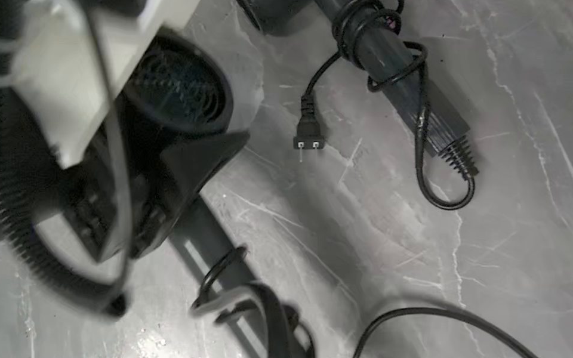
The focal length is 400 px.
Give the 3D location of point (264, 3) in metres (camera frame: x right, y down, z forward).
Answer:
(-0.018, -0.126, 0.324)

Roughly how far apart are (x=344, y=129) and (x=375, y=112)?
0.095ft

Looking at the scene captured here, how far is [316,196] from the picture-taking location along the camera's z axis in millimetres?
345

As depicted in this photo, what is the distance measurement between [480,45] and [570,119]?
0.088 meters

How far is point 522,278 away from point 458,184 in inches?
3.15

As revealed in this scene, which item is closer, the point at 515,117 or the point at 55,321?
the point at 515,117

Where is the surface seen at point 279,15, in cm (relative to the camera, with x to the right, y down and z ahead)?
(-0.6, -12.2, 33.5)

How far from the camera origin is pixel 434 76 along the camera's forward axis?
35.1 centimetres

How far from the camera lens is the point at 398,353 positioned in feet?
1.011

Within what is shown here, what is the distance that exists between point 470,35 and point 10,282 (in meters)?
0.472

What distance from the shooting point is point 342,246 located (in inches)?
13.08

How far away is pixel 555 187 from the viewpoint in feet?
1.039

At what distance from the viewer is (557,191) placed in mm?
316

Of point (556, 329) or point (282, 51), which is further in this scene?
point (282, 51)

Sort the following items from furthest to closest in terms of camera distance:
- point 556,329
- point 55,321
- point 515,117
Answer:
point 55,321 → point 515,117 → point 556,329

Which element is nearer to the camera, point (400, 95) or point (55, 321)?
point (400, 95)

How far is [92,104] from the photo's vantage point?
0.434ft

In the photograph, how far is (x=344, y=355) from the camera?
1.030ft

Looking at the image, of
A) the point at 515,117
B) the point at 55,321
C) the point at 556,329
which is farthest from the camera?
the point at 55,321

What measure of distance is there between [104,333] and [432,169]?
1.038ft

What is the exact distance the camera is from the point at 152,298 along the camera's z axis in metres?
0.350

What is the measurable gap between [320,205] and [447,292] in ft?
0.384

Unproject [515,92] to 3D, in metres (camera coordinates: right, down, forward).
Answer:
(0.182, -0.063, 0.337)
